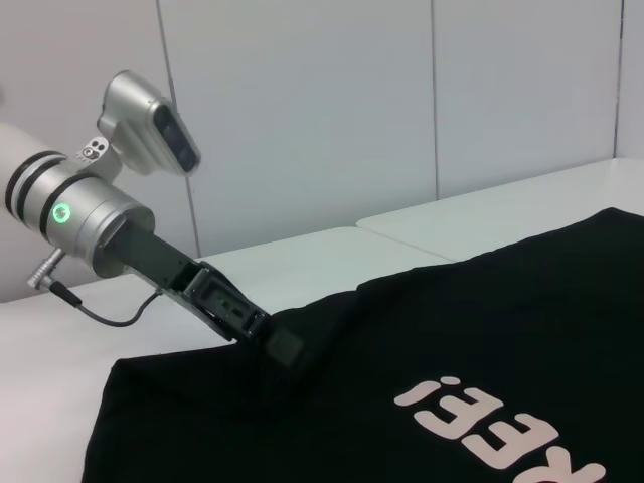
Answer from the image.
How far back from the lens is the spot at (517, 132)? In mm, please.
1032 millimetres
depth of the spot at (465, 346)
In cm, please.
48.3 centimetres
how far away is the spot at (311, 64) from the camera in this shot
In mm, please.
858 millimetres
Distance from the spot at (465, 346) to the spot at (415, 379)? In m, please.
0.064 metres
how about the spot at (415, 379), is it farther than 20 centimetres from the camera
Yes
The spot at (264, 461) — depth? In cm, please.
36.7 centimetres
